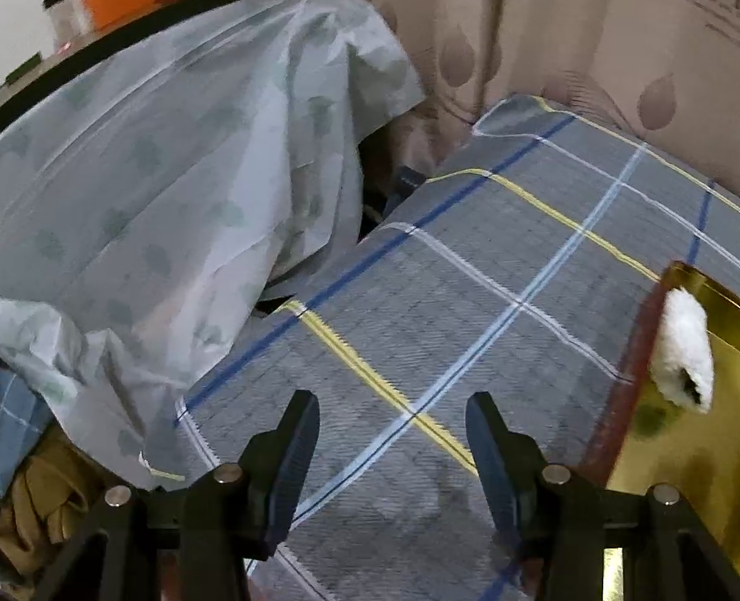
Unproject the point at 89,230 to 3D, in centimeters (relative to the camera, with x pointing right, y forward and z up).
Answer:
(-42.2, 45.9, 10.1)

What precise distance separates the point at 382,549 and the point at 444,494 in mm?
45

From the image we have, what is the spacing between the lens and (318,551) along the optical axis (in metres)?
0.17

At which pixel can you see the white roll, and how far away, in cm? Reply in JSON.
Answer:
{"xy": [682, 358], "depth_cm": 16.4}

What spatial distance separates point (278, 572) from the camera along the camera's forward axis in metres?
0.16

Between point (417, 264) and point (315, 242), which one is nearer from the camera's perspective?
point (417, 264)

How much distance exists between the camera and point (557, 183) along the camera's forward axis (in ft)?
1.08

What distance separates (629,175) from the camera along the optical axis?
0.33m

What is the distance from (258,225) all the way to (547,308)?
1.632 ft

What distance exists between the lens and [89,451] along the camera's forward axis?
43.7cm

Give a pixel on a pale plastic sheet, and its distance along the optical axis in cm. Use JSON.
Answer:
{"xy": [146, 190], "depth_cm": 49.9}

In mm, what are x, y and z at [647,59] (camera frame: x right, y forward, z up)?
(334, 308, 296)

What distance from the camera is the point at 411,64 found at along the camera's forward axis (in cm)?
58.6

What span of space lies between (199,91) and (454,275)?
1.539 ft

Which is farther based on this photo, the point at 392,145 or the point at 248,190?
the point at 392,145

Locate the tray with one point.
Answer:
[711,465]

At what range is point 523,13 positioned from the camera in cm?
32.7

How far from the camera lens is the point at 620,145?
0.37 meters

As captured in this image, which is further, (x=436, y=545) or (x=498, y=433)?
(x=436, y=545)

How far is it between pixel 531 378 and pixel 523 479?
0.524ft
